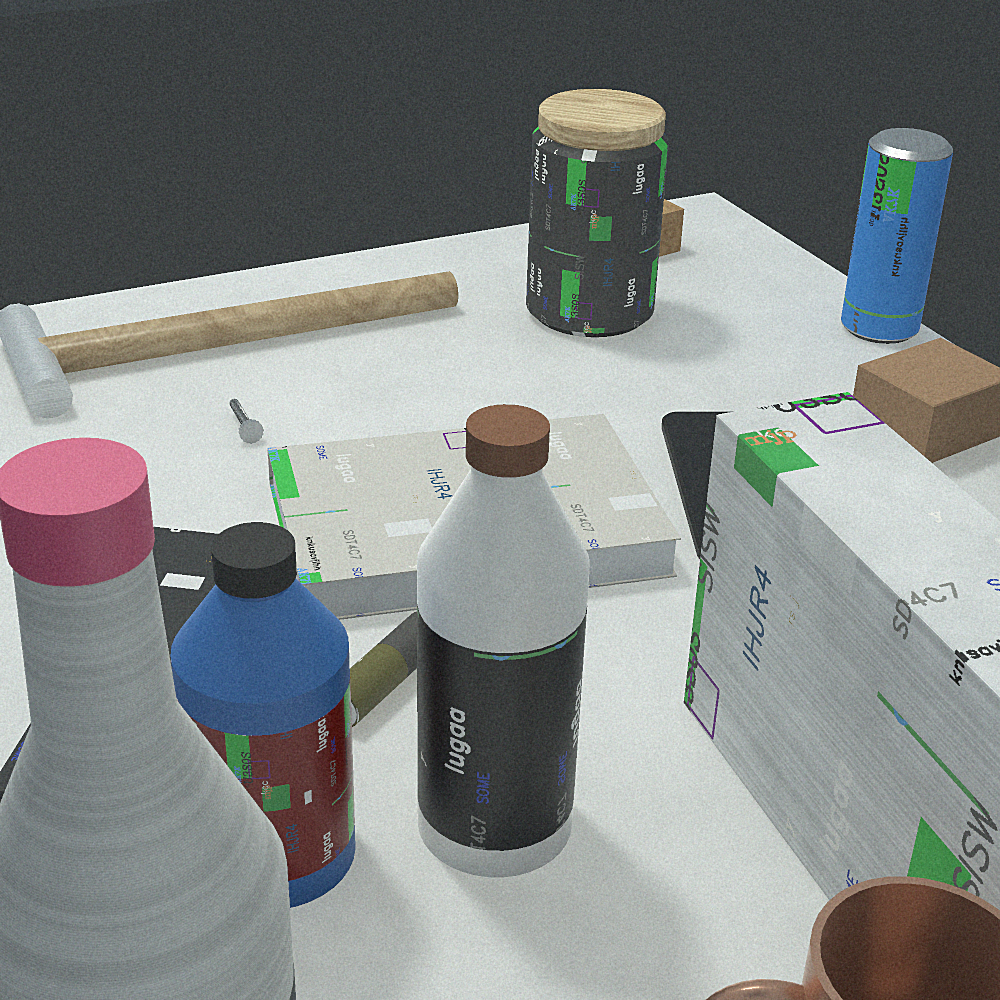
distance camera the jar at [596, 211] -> About 100 cm.
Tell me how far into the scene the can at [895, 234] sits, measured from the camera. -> Estimated at 101 cm.
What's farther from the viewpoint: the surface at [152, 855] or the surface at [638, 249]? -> That's the surface at [638, 249].
